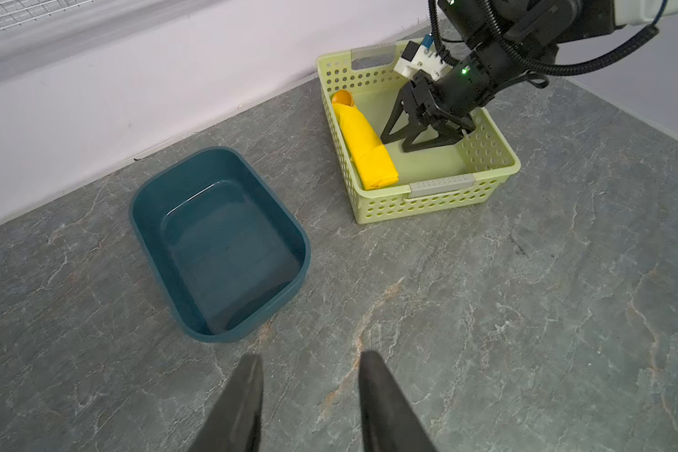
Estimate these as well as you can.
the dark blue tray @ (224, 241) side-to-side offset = Left 11 cm.
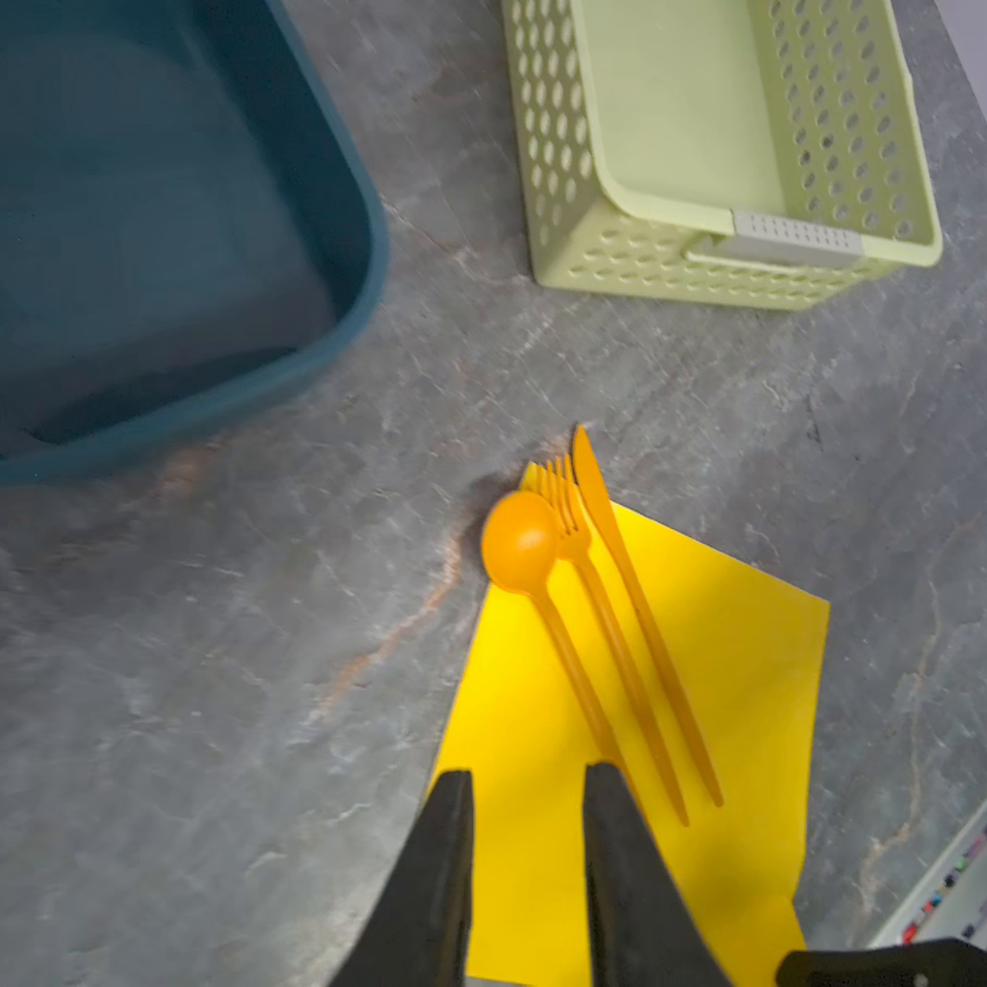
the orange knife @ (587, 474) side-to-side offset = Right 4 cm.
